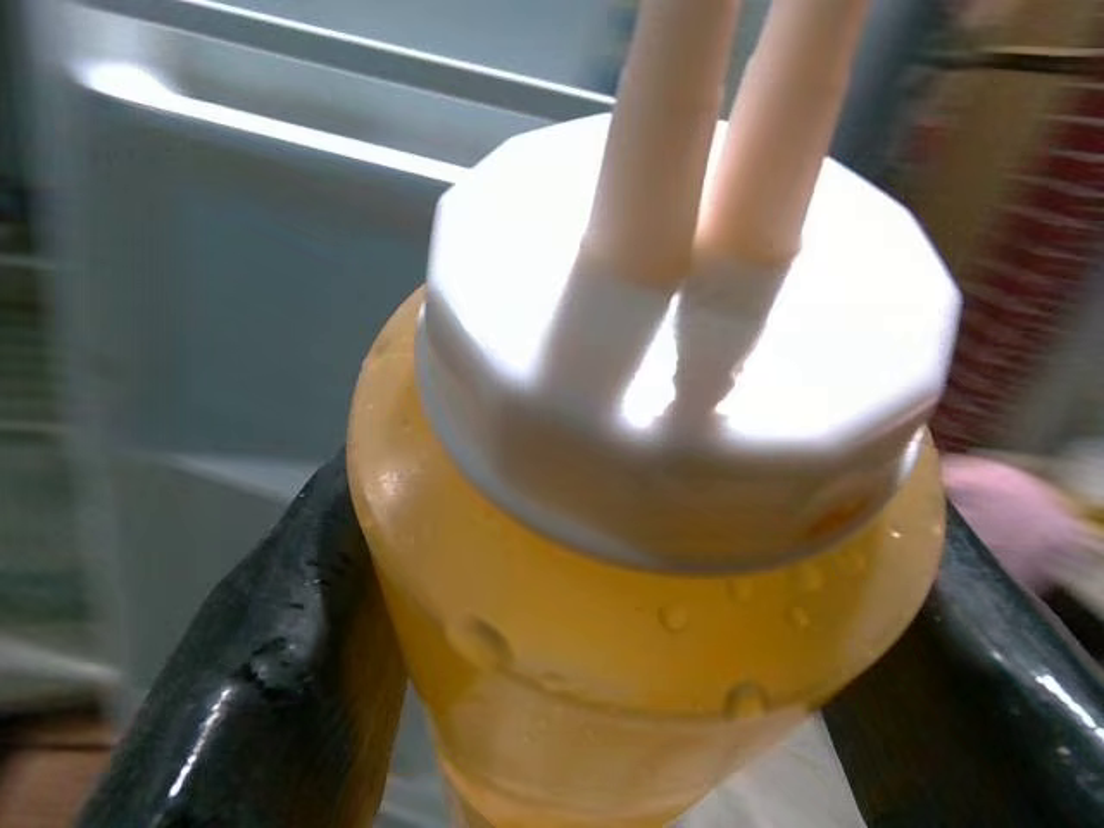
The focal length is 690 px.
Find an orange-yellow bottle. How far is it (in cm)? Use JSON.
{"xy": [633, 578], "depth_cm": 5.7}
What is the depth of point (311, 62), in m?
0.324
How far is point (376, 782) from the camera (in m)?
0.072
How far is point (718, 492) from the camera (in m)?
0.054
